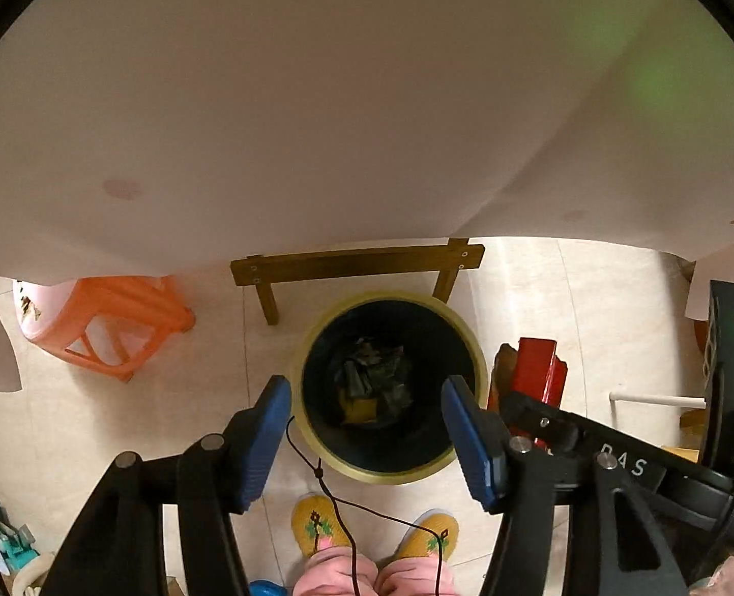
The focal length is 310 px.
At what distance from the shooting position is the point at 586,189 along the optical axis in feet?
0.316

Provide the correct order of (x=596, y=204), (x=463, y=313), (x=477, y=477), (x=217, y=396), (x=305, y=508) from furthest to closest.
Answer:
(x=463, y=313) > (x=217, y=396) > (x=305, y=508) > (x=596, y=204) > (x=477, y=477)

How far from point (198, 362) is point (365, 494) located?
0.424m

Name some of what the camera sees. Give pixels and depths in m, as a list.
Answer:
- trash bin (313, 435): 0.325 m
- tiled floor (532, 285): 0.673 m

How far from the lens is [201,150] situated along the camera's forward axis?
65 mm

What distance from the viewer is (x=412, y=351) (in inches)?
21.05

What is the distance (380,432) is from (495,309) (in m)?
0.359

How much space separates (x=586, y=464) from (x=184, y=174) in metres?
0.139

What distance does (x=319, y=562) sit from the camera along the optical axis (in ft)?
1.317

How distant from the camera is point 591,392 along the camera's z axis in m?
0.621

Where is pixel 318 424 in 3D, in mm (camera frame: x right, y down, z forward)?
(-62, 160, 371)

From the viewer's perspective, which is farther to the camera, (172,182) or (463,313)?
(463,313)

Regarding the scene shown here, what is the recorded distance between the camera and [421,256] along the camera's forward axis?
0.484m

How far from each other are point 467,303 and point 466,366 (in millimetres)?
280

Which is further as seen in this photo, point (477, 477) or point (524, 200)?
point (524, 200)

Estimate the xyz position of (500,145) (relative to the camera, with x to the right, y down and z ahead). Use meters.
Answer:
(0.038, -0.043, 0.075)

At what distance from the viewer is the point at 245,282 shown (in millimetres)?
475

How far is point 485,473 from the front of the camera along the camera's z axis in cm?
6.6
